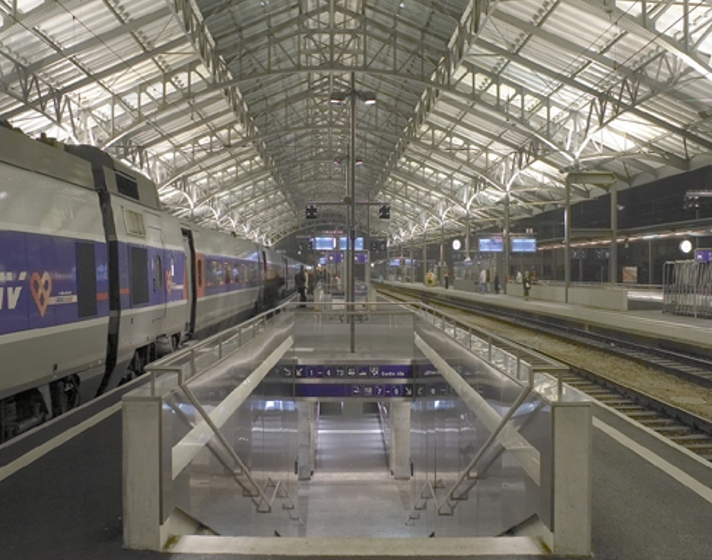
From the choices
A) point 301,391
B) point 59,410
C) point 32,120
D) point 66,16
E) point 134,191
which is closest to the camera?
point 59,410

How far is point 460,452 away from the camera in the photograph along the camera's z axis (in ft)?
36.5

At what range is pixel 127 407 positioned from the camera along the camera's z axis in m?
4.94

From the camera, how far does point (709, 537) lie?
16.9ft

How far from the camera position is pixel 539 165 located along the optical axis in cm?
4448

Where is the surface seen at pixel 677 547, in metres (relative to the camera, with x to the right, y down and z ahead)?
(2.19, 1.82, 4.99)

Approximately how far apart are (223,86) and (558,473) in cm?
2517

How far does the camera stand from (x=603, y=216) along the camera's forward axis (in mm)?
46790

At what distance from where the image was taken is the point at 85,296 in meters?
9.19

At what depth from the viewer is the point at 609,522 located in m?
5.50

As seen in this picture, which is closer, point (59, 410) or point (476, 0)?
point (59, 410)

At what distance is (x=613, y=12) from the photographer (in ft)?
61.0

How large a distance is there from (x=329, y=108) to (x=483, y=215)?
23.3m

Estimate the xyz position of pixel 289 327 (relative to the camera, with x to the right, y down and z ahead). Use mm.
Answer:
(-1546, 1098, 16634)

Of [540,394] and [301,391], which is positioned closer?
[540,394]

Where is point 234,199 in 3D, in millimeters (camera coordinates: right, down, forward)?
(-10626, -7063, 61951)

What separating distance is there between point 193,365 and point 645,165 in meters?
36.4

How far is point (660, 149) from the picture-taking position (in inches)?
1311

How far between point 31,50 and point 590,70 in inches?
780

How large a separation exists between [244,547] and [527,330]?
23.9 meters

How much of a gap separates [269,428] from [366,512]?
6.88 meters

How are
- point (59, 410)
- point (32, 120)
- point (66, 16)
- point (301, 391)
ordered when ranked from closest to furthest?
1. point (59, 410)
2. point (301, 391)
3. point (66, 16)
4. point (32, 120)

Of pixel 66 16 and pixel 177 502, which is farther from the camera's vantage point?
pixel 66 16
